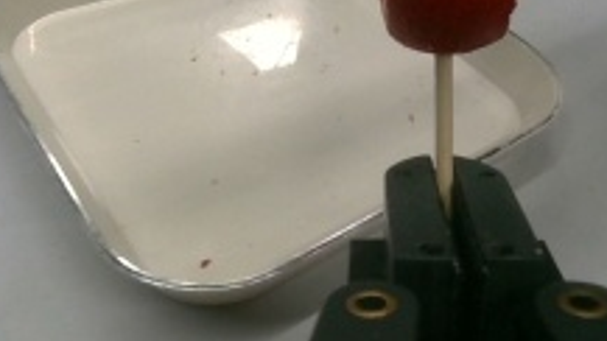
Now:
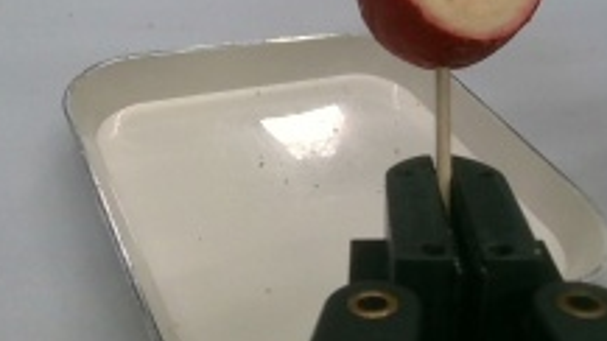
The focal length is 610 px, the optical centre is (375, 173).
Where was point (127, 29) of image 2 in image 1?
out of view
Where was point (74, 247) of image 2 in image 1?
[4, 166]
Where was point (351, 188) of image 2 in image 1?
[291, 72]
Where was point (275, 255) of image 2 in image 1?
[218, 147]
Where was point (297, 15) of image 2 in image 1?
out of view
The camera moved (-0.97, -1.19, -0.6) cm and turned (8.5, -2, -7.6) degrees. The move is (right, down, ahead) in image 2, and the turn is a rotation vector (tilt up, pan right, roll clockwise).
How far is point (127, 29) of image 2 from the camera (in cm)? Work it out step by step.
Match in image 1: out of view, so can't triangulate
Depth ~ 27.0 cm
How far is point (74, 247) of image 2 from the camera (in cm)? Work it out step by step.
Match in image 1: (4, 166)
Lens distortion: small
With the camera's turn undone = (4, 166) rotated by (-8.5, 2, 7.6) degrees = (30, 209)
Shift in x = 30 - 74 = -44 px
Pixels from centre = 30 - 375 = -345 px
Depth = (focal length * move right - pixels from centre * move ahead) / shift = (610 * (-0.97) - (-345) * (-0.6)) / (-44) = (-591.7 - 207) / (-44) = -798.7 / (-44) = 18.2 cm
